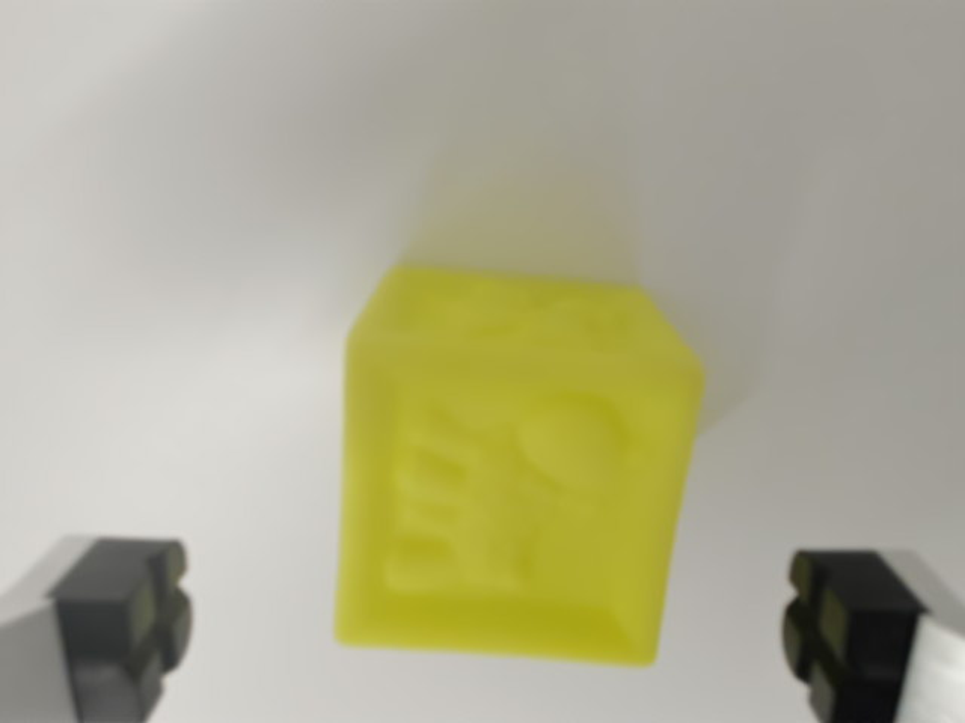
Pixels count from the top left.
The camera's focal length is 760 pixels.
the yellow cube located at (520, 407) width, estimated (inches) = 2.0
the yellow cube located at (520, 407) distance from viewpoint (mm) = 111
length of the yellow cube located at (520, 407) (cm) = 7.1
